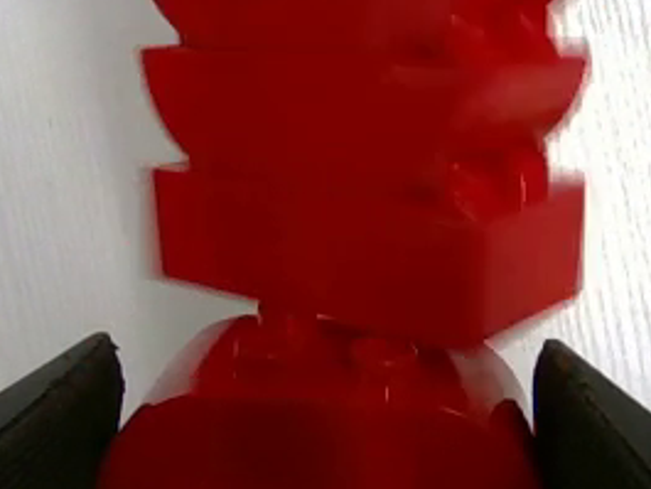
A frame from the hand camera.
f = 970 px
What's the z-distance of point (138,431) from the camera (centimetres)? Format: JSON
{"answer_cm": 13.1}
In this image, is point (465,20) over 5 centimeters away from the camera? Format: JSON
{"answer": true}
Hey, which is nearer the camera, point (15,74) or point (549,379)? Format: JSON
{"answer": "point (549,379)"}
